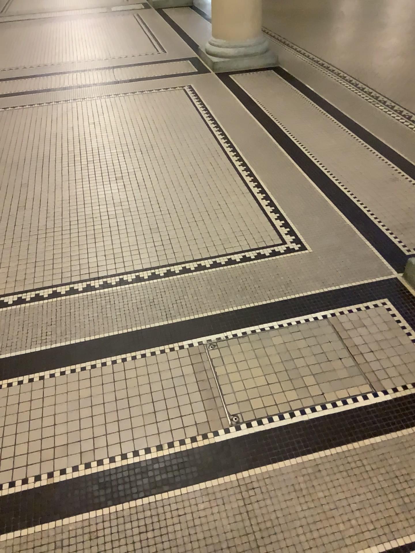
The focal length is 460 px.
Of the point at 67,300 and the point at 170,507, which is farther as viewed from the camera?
the point at 67,300

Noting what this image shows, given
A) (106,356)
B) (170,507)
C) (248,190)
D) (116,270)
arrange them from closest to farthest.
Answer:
(170,507) < (106,356) < (116,270) < (248,190)

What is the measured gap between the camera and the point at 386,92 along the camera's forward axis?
4.22 m

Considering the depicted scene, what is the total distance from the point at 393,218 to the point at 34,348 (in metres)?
1.97

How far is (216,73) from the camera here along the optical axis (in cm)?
498

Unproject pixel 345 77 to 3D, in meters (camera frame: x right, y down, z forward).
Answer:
(1.42, -1.96, 4.66)

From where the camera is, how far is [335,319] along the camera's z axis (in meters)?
1.97

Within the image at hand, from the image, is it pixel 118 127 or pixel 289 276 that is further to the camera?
pixel 118 127

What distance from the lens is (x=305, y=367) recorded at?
1.79 metres

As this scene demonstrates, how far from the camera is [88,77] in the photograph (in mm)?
4895

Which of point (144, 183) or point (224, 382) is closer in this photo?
point (224, 382)

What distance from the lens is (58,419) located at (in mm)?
1651

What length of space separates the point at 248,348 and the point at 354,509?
0.70 m

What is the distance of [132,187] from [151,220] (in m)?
0.43

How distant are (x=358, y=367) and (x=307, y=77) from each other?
3.86 metres

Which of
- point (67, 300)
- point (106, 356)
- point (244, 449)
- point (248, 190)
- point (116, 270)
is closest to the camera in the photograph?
point (244, 449)

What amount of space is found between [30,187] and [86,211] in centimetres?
58

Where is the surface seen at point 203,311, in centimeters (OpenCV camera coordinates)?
(-2, 18, 206)

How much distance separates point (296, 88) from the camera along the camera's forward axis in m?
4.49

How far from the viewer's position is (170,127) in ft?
12.5

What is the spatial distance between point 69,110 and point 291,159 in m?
2.27

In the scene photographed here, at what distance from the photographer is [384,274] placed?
2.18 metres

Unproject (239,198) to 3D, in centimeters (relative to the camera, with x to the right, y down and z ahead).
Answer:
(21, -44, 283)
